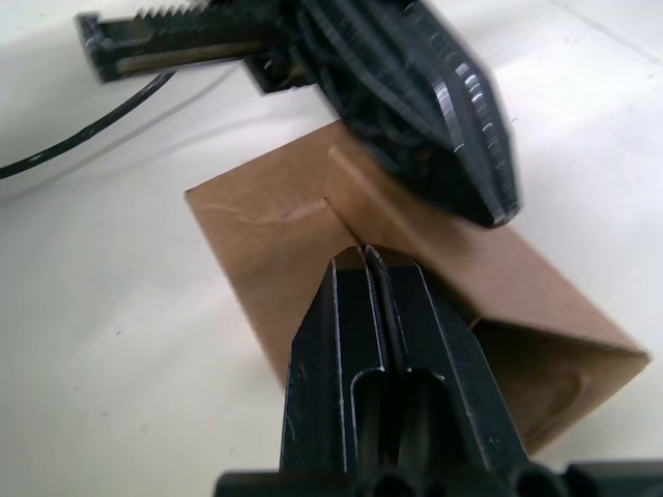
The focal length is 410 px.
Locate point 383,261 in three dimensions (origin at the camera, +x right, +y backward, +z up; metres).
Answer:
(0.011, -0.091, -0.004)

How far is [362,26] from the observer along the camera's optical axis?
0.089m

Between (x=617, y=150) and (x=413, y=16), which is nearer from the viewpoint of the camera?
(x=413, y=16)

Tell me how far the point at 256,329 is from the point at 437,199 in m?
0.055

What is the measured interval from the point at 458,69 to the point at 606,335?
0.065 m

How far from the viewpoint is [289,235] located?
0.113 metres

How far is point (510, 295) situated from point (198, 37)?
0.097m

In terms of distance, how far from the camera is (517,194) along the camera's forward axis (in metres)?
0.086

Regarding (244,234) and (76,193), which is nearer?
(244,234)

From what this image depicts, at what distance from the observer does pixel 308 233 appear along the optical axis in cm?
11.3

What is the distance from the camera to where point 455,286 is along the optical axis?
8.3cm

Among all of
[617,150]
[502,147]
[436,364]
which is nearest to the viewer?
[436,364]

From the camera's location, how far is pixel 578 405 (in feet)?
0.282

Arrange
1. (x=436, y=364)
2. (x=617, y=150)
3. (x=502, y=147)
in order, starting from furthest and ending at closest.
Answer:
(x=617, y=150), (x=502, y=147), (x=436, y=364)

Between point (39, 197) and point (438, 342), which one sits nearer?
point (438, 342)

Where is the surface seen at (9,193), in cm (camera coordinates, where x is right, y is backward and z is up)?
(-15.3, -18.9, 2.5)

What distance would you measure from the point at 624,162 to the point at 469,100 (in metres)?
0.129

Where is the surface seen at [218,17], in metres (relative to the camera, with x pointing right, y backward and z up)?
(-0.030, -0.103, 0.059)

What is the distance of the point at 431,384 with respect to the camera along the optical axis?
0.060m

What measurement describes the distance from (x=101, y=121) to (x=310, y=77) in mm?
150

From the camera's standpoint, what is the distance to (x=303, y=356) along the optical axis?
6.4 centimetres

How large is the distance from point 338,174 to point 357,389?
0.213ft

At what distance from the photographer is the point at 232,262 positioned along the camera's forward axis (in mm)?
111
